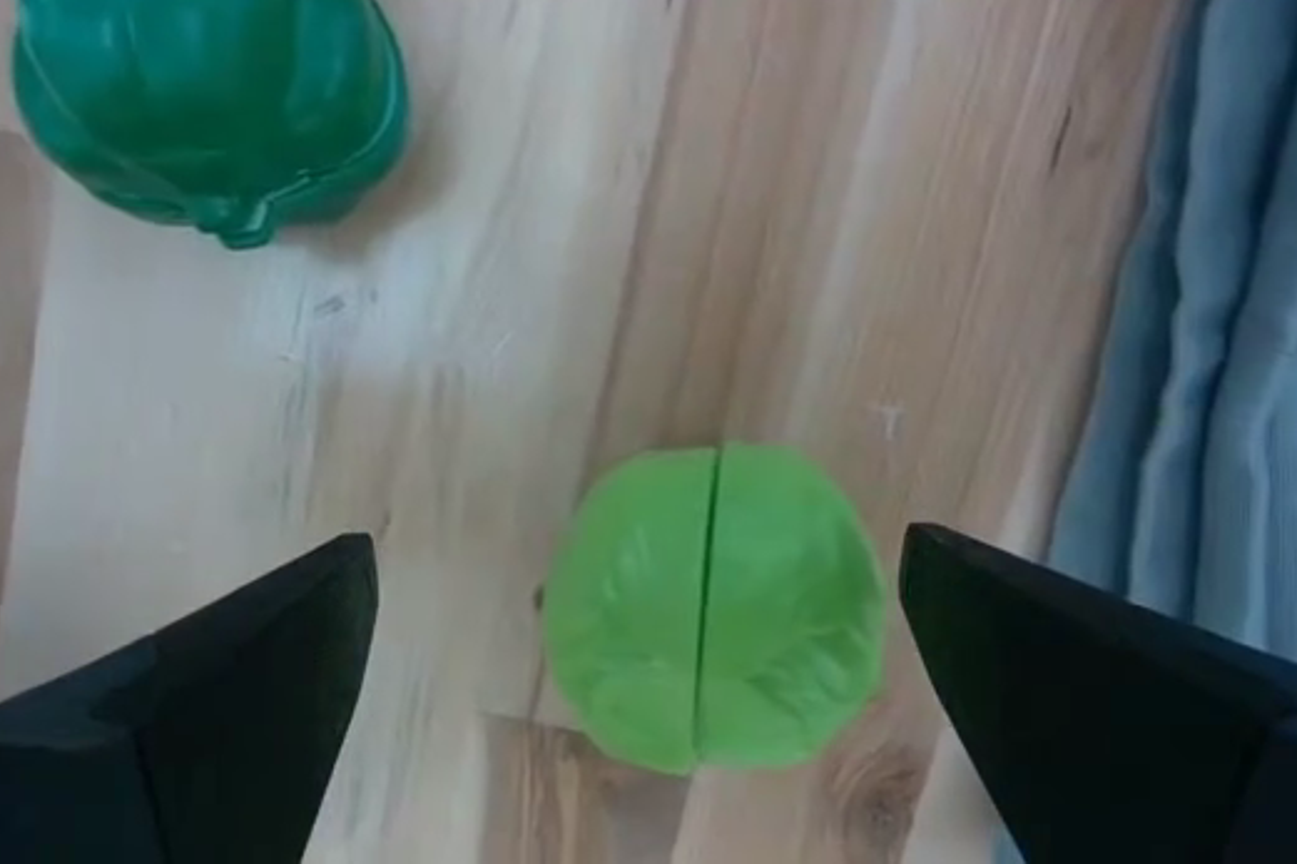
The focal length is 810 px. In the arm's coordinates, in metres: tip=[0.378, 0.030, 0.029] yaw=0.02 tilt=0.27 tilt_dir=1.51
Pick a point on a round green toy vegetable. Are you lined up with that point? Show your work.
Round green toy vegetable: pixel (715, 588)
Where the gripper would land: (634, 564)
Offset right in the image ≈ 0.010 m
Offset up in the image ≈ -0.002 m
Image right, in the arm's axes = (cos(yaw), sin(yaw)) = (cos(0.02), sin(0.02)) = (1.000, 0.020)
Image up, in the arm's axes = (-sin(yaw), cos(yaw)) = (-0.020, 1.000)
Move = offset right * image right + offset up * image up = 0.010 * (1.000, 0.020) + (-0.002) * (-0.020, 1.000) = (0.010, -0.002) m
New position = tip + move = (0.378, 0.030) + (0.010, -0.002) = (0.388, 0.028) m
Distance to move = sqrt(0.010^2 + (-0.002)^2) = 0.010 m
Lined up (within 0.02 m)? 0.010 < 0.02, so yes
